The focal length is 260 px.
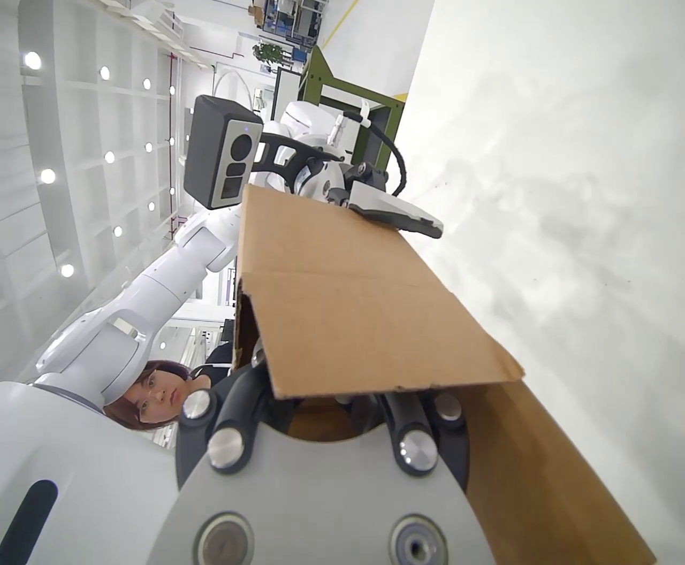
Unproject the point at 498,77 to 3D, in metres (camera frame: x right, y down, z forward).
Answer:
(0.211, -0.244, 0.307)

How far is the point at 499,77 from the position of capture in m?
0.305

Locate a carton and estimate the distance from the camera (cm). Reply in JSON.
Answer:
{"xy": [343, 305], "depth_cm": 8.3}

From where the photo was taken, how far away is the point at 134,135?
4521 millimetres

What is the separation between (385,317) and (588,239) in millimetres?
247

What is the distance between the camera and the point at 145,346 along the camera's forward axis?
16.38 inches

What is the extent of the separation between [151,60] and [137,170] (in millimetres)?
2136

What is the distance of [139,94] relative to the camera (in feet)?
14.519

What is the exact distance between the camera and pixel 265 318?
70 mm

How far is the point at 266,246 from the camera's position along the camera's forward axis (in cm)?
9.5

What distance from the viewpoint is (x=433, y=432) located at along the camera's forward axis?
6.7 cm

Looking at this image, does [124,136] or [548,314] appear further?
[124,136]

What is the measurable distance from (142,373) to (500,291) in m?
0.888

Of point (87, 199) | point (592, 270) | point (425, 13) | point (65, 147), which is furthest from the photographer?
point (87, 199)

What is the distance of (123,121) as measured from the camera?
4.206m

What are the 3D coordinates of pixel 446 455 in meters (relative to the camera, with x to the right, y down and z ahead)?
(0.028, 0.047, 0.060)

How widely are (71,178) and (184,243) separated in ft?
15.692

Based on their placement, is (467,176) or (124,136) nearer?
(467,176)
